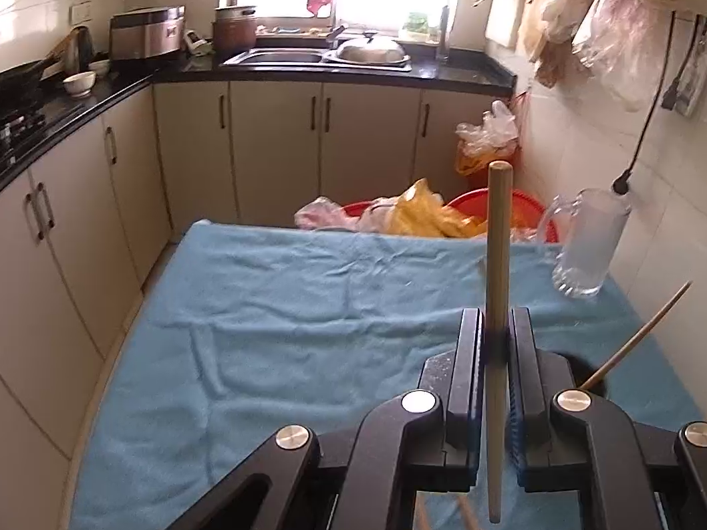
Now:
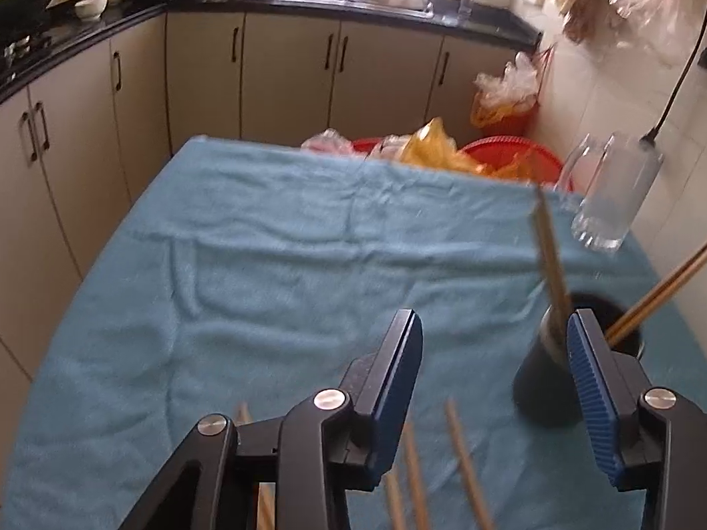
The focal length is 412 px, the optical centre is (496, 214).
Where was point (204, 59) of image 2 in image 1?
[194, 128]
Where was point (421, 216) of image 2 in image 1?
[412, 285]
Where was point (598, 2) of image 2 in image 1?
[565, 47]
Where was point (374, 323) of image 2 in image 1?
[378, 389]
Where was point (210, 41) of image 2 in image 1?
[198, 110]
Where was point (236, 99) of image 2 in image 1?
[228, 165]
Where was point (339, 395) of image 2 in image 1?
on the gripper
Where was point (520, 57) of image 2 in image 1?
[497, 104]
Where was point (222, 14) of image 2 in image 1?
[207, 83]
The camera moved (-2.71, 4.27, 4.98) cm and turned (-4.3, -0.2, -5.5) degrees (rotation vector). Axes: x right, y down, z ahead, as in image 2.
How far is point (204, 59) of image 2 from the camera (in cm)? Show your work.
Match in image 1: (194, 128)
Lens distortion: too large to triangulate
Estimated depth ≈ 115.4 cm
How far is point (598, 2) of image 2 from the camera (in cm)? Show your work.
Match in image 1: (565, 47)
Lens distortion: too large to triangulate
Estimated depth ≈ 93.7 cm
